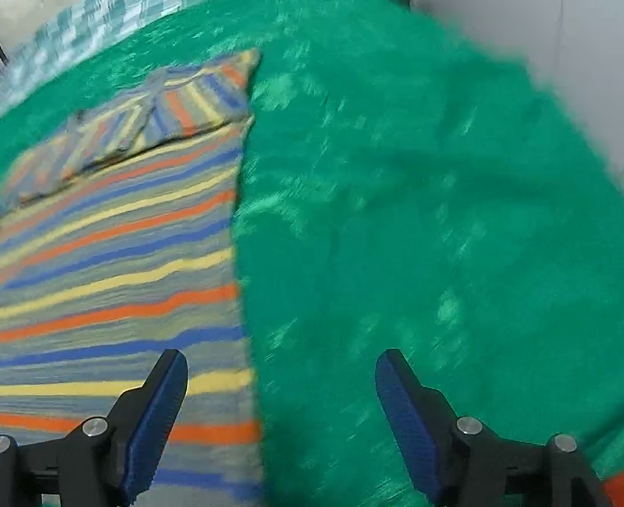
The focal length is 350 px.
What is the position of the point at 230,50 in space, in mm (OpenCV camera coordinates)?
(-110, -293, 443)

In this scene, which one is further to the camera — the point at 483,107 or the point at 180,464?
the point at 483,107

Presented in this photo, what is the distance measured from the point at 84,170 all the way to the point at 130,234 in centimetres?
15.2

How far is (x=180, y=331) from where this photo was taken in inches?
7.51

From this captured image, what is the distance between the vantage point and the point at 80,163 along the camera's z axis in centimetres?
33.6

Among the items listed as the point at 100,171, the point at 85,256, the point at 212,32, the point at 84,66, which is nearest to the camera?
the point at 85,256

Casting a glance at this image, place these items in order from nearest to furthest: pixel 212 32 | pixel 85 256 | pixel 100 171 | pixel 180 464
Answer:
1. pixel 180 464
2. pixel 85 256
3. pixel 100 171
4. pixel 212 32

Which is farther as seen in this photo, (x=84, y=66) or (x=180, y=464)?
(x=84, y=66)

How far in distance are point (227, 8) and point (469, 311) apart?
820 mm

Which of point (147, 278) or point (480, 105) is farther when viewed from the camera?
point (480, 105)

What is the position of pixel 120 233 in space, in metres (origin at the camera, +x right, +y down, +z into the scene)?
(-0.148, -0.017, 0.249)

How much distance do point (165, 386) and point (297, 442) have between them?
3.41 inches

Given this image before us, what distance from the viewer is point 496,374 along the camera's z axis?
0.151 m

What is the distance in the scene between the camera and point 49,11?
3.523 ft

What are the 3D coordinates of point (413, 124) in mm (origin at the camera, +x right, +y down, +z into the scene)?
(82, -102, 263)

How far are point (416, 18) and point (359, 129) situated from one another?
295 mm

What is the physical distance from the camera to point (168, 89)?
1.321 ft

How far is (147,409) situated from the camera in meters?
0.076

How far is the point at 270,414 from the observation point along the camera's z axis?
15.9 cm

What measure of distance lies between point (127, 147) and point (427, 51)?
34.0 centimetres

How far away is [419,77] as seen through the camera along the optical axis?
303 mm

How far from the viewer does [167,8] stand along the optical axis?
0.949m

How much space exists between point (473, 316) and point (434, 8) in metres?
1.823
